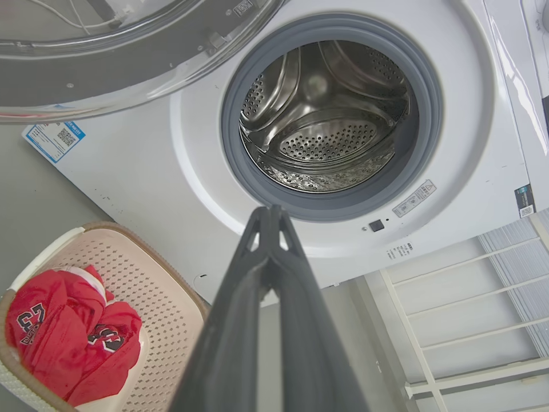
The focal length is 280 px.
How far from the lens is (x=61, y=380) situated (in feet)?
1.20

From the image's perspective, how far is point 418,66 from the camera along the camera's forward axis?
38.1 cm

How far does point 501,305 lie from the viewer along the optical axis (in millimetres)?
1920

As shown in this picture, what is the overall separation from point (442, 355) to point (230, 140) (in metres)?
2.34

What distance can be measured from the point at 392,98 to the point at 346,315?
124.3 cm

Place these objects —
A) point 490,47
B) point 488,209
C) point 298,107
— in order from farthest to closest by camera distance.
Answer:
point 298,107
point 488,209
point 490,47

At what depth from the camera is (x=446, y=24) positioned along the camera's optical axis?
1.138 feet

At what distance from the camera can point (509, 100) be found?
378 millimetres

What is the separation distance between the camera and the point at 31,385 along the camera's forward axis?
289mm

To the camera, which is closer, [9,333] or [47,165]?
[9,333]

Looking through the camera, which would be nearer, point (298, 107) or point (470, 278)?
point (298, 107)

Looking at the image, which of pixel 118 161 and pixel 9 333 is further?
pixel 118 161

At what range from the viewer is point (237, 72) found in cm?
41.5

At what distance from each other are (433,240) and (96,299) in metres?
0.60

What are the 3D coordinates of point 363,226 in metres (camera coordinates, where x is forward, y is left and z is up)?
(0.551, -0.175, -0.041)

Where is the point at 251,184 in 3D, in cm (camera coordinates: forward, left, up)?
(52.3, 4.3, 4.0)

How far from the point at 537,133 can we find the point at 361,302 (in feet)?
5.58

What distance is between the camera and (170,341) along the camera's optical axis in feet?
1.77

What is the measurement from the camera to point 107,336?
0.44 metres

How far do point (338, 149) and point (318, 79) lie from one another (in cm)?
20.6

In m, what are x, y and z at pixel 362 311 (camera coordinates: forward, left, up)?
(1.842, -0.571, -0.690)

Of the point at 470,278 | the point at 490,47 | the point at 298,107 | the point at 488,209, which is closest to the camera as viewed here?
the point at 490,47

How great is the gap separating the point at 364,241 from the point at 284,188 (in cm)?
19.3
